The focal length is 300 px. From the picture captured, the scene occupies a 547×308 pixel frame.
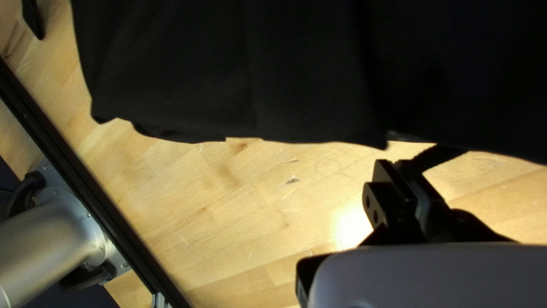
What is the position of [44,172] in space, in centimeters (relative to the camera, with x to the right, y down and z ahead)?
(-30.8, 1.7, 40.6)

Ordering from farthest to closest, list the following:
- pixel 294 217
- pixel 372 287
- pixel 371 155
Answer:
pixel 294 217 → pixel 371 155 → pixel 372 287

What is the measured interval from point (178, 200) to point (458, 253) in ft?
0.982

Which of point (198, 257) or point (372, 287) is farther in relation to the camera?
point (198, 257)

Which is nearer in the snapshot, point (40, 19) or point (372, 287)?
point (372, 287)

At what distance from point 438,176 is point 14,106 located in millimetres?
459

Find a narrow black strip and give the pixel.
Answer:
[438,156]

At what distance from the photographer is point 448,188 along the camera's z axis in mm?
218

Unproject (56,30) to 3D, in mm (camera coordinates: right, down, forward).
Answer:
(-224, -135, 311)

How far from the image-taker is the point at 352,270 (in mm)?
74

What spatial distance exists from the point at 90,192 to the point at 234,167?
211 millimetres

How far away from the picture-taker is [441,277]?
71 millimetres

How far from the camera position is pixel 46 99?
35.8cm

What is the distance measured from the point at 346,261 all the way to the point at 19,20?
1.396 feet

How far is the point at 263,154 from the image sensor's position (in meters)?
0.269

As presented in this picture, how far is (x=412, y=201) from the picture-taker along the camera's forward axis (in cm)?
11.7

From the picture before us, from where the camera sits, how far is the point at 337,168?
24.6cm

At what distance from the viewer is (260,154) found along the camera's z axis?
0.270 metres
